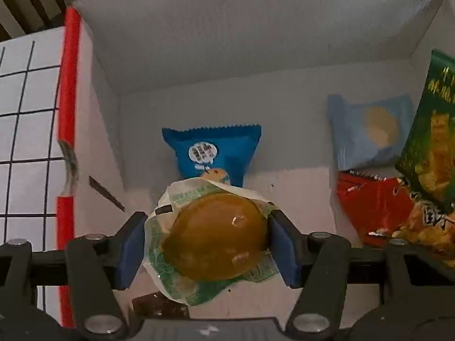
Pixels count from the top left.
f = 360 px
Sliding the green packet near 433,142 over to the brown sweet would move it in the image in this vertical direction: down.
Pushing the blue bag near 215,153 to the brown sweet moves it, in depth from the camera, closer
Compared with the green packet, the blue bag near 215,153 sits to the left in the photo.
